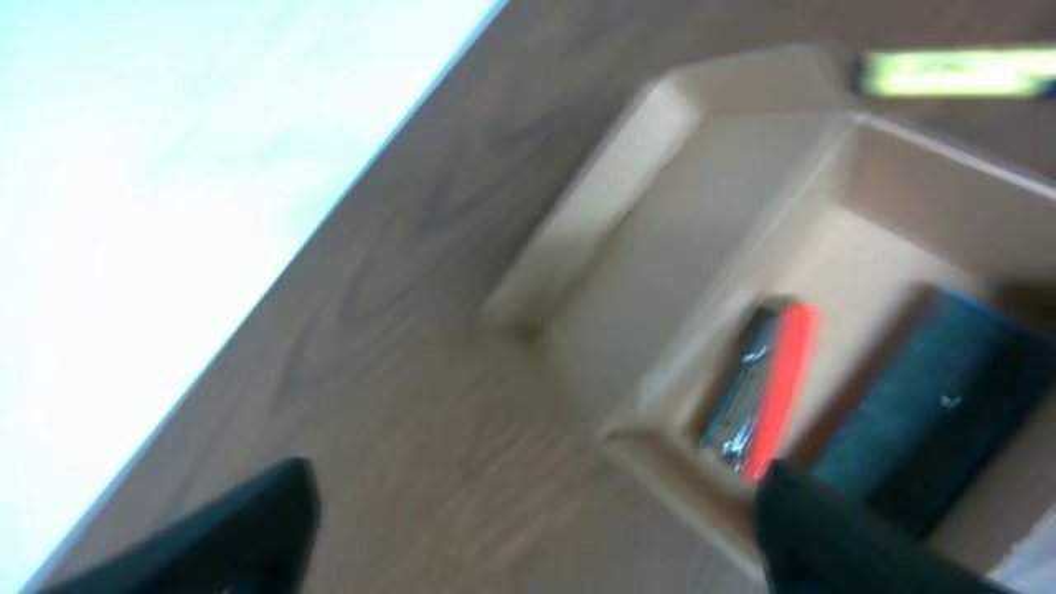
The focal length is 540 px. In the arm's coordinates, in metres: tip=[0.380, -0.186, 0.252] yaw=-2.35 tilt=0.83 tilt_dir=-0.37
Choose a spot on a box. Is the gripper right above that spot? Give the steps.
Box: at (756, 190)
Spot straight below the gripper: (683, 470)
Error right in the picture ≈ 0.047 m
Error up in the picture ≈ 0.132 m
Picture right, in the arm's axes = (cos(yaw), sin(yaw)) = (cos(-2.35), sin(-2.35)) = (-0.703, -0.711)
Picture up, in the arm's axes = (-sin(yaw), cos(yaw)) = (0.711, -0.703)
Move = error right * picture right + error up * picture up = 0.047 * (-0.703, -0.711) + 0.132 * (0.711, -0.703) = (0.061, -0.126) m
Goal = tip + move = (0.380, -0.186) + (0.061, -0.126) = (0.441, -0.312) m
Distance to move = sqrt(0.061^2 + (-0.126)^2) = 0.140 m
Lined up (within 0.02 m)? 0.140 >= 0.02, so no
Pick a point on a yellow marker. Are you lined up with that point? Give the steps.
Yellow marker: at (980, 73)
Spot straight below the gripper: (683, 470)
Error right in the picture ≈ 0.172 m
Error up in the picture ≈ 0.217 m
Picture right, in the arm's axes = (cos(yaw), sin(yaw)) = (cos(-2.35), sin(-2.35)) = (-0.703, -0.711)
Picture up, in the arm's axes = (-sin(yaw), cos(yaw)) = (0.711, -0.703)
Move = error right * picture right + error up * picture up = 0.172 * (-0.703, -0.711) + 0.217 * (0.711, -0.703) = (0.033, -0.275) m
Goal = tip + move = (0.380, -0.186) + (0.033, -0.275) = (0.413, -0.461) m
Distance to move = sqrt(0.033^2 + (-0.275)^2) = 0.277 m
Lined up (within 0.02 m)? 0.277 >= 0.02, so no
